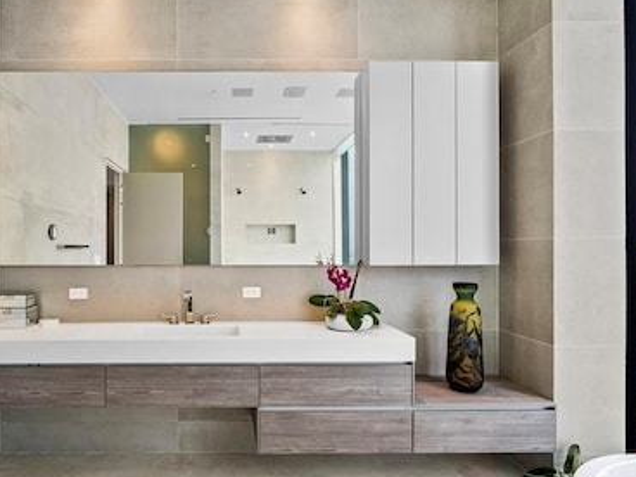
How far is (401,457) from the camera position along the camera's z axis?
3.19 metres

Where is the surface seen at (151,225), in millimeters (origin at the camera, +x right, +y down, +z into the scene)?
(-931, -71, 3061)

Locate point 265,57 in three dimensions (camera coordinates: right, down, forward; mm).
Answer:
(-304, -1000, 3186)

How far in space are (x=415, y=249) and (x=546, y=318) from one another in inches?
27.7

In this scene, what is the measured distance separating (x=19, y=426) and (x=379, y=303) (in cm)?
215

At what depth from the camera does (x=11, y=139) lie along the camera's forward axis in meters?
2.93

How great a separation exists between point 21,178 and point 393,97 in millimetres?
2044

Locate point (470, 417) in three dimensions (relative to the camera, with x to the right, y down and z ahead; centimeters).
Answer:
(69, 83, 269)

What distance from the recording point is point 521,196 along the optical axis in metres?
3.13

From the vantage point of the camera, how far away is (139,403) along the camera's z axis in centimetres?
246

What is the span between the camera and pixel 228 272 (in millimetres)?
3151

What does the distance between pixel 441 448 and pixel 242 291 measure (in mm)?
1297

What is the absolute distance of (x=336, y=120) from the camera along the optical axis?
3200mm

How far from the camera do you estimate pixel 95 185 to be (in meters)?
3.01

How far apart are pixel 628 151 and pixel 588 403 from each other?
1219mm

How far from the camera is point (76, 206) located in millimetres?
3012

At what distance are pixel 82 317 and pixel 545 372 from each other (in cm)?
244

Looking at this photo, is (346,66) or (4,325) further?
(346,66)

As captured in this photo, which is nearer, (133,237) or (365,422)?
(365,422)

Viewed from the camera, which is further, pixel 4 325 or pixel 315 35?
pixel 315 35

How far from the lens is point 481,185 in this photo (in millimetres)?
3129
